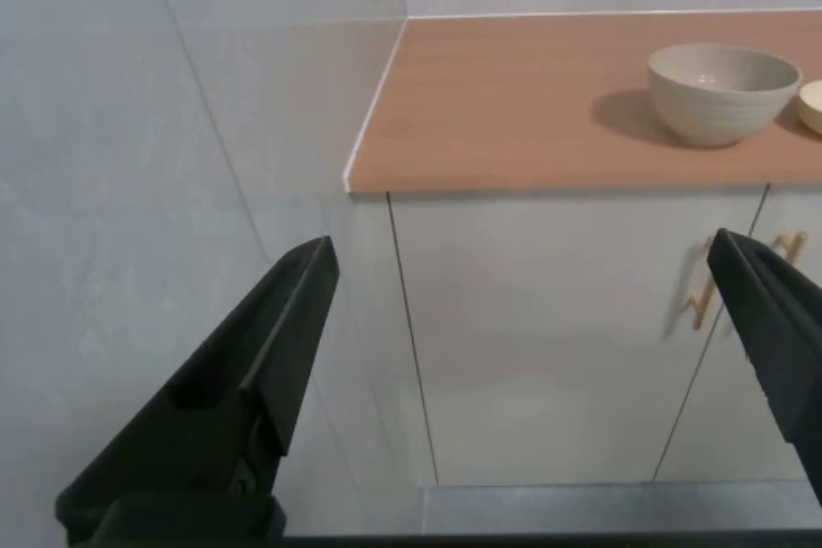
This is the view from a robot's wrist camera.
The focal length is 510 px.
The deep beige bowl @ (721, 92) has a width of 131 mm.
